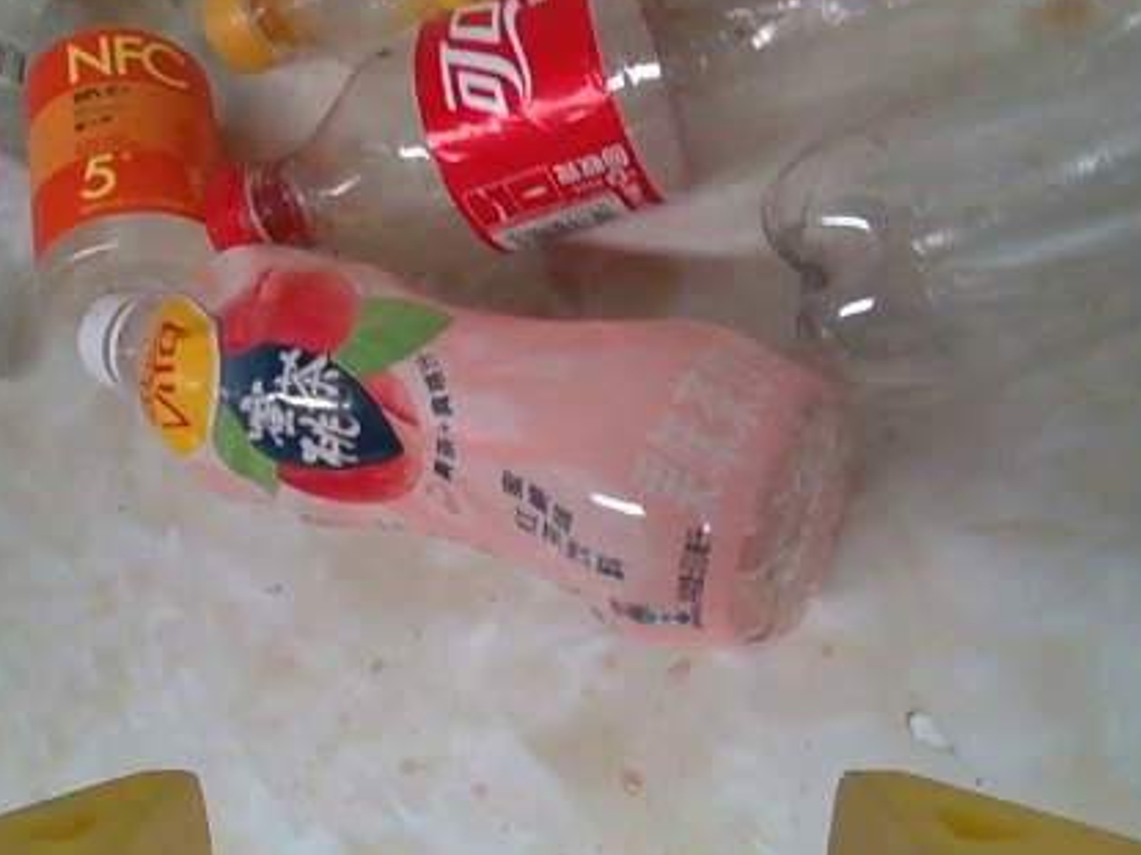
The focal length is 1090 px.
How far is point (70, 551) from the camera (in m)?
0.35
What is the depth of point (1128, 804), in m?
0.21
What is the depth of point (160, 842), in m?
0.08
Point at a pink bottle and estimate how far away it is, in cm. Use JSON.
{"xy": [652, 465], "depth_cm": 19.9}
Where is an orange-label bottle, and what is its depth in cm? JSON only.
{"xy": [125, 141], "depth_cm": 30.7}
